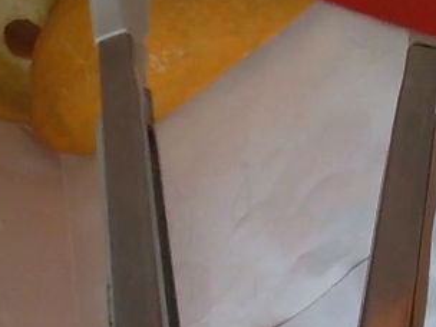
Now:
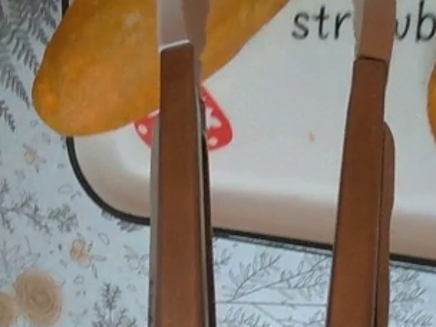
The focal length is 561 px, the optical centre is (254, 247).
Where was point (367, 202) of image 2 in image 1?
moved
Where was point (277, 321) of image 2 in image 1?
out of view
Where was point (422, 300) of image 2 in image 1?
out of view
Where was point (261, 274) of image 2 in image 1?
out of view
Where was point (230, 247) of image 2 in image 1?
out of view
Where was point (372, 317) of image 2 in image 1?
on the gripper
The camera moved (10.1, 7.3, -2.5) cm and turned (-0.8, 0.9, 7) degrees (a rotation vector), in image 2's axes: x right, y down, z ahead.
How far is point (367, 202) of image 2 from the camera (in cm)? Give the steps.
In image 1: it moved, so can't triangulate
Depth ≈ 8.5 cm
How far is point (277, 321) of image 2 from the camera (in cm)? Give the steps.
In image 1: out of view, so can't triangulate
Depth ≈ 30.5 cm
